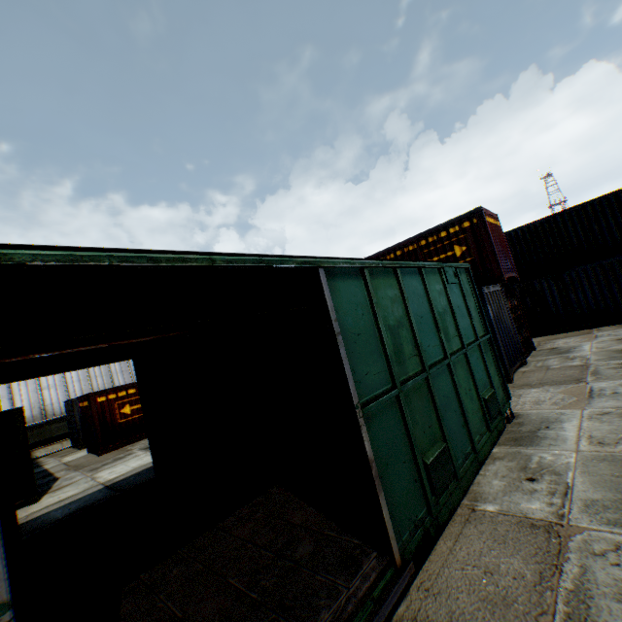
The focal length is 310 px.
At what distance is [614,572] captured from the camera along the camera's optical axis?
2771 millimetres

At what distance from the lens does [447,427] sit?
450 centimetres

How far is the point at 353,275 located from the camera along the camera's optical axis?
3.80m

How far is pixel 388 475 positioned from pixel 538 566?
1.61 meters

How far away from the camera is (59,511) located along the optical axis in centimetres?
829

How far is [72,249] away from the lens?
181 centimetres

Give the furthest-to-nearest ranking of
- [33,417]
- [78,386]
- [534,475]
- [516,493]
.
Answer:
[78,386]
[33,417]
[534,475]
[516,493]

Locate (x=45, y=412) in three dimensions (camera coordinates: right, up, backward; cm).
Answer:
(-1827, -698, -2138)

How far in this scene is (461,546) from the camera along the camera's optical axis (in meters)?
3.53

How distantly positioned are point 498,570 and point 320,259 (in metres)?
3.60

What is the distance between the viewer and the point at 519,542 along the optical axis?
3371mm

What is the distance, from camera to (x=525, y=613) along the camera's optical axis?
2.62 metres

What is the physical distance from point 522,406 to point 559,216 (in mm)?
13974

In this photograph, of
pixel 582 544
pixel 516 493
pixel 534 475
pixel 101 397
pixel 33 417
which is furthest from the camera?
pixel 33 417

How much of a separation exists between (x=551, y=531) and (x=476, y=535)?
765 mm

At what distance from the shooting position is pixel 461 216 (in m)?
12.1

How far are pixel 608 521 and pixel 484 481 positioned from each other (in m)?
1.48

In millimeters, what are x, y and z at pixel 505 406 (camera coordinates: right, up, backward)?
(4068, -1998, -6492)

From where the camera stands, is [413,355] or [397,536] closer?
[397,536]

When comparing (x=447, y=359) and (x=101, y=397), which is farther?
(x=101, y=397)

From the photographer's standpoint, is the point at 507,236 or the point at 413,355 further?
the point at 507,236

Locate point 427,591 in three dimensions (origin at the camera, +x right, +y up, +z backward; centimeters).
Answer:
(115, -277, -307)

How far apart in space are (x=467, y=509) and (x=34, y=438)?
88.4ft
